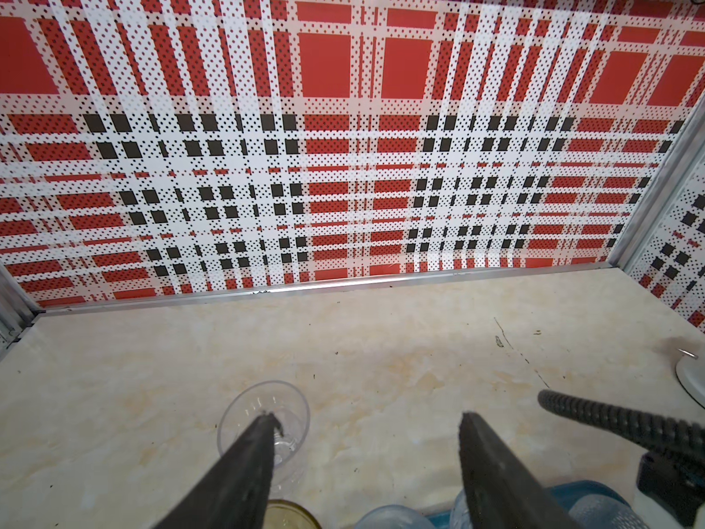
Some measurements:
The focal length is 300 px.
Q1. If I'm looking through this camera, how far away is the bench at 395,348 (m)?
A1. 0.47 m

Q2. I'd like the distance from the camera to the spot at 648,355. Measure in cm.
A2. 46 cm

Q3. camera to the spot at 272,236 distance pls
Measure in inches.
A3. 22 in

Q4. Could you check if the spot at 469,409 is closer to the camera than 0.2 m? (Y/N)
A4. N

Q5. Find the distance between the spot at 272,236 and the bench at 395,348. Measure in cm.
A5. 29 cm

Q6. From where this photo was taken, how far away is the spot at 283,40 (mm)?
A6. 386 mm

